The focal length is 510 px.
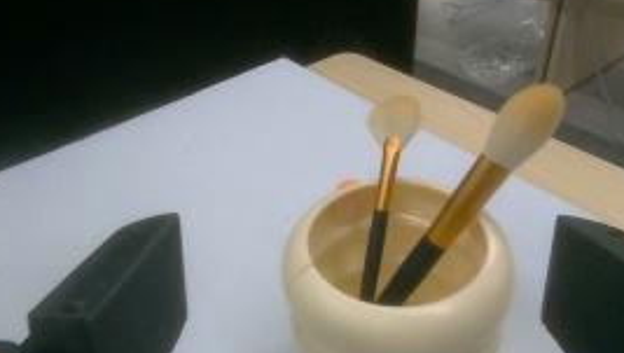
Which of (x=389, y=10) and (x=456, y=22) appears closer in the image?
(x=389, y=10)

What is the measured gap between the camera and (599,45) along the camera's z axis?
5.513 ft

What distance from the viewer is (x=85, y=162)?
18.39 inches

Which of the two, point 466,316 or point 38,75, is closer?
point 466,316

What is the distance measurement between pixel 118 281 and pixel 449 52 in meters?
2.064

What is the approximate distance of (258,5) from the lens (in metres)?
1.109

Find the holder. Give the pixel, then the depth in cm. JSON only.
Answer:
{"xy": [396, 314], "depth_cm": 18.9}

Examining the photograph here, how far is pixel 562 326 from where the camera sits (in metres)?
0.094

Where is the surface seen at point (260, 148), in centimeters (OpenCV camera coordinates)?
(-4.6, -2.5, 46.3)

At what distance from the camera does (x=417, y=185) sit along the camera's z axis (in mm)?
250

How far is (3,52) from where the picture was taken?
2.538 ft

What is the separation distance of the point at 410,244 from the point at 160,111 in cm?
35.2

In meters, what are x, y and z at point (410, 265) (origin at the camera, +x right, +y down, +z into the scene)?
(0.046, 0.042, 0.235)

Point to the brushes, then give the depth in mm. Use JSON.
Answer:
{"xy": [470, 192], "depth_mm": 219}

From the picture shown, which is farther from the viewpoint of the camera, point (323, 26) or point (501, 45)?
point (501, 45)

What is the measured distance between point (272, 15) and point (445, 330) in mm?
1054

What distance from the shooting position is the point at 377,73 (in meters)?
0.600

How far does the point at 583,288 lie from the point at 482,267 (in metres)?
0.120

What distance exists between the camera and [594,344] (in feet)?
0.278
